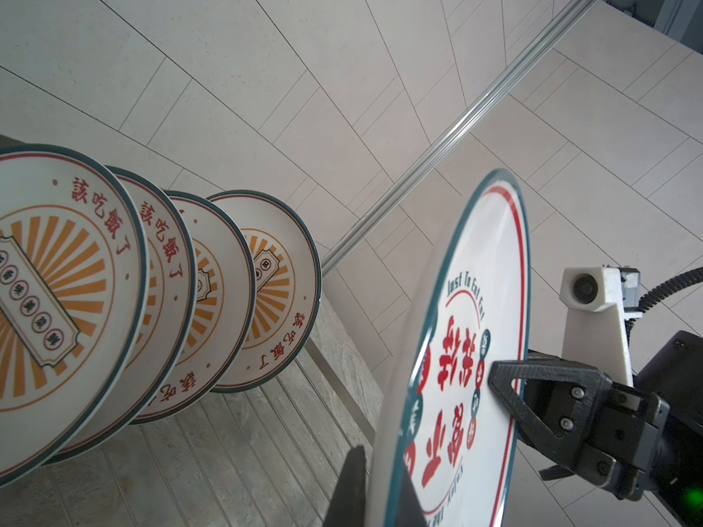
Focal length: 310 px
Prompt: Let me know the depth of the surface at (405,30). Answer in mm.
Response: 595 millimetres

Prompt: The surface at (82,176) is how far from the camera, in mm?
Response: 199 millimetres

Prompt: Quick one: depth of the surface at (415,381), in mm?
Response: 65 millimetres

